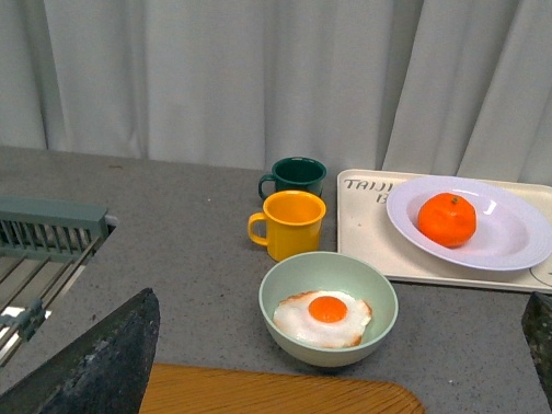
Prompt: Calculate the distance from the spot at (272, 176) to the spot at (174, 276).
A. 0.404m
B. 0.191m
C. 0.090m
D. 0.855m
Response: B. 0.191m

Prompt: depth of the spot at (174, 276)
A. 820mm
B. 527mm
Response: B. 527mm

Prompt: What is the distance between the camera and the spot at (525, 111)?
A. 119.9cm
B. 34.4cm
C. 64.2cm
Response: C. 64.2cm

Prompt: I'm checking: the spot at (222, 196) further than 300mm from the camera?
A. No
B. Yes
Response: B. Yes

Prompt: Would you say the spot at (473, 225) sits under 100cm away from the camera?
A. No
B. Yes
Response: B. Yes

